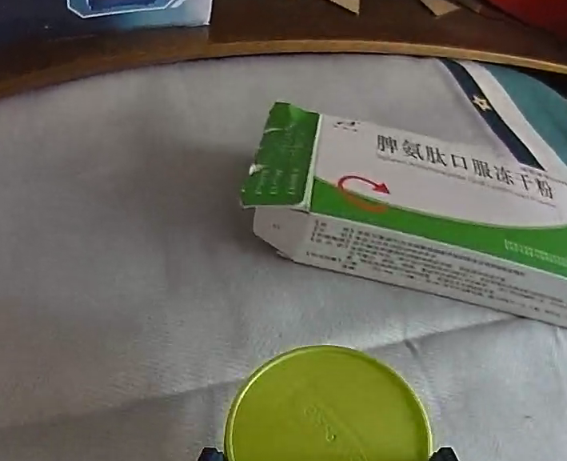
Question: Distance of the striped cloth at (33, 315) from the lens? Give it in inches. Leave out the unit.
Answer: 6.3

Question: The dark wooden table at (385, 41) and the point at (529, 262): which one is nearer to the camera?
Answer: point at (529, 262)

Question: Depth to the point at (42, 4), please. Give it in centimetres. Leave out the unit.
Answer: 23.7

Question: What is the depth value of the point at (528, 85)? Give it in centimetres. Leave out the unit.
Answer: 36.2

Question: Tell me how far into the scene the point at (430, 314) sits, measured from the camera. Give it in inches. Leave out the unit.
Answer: 7.3

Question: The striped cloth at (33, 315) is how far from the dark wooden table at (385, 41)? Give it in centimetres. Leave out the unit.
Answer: 27.1

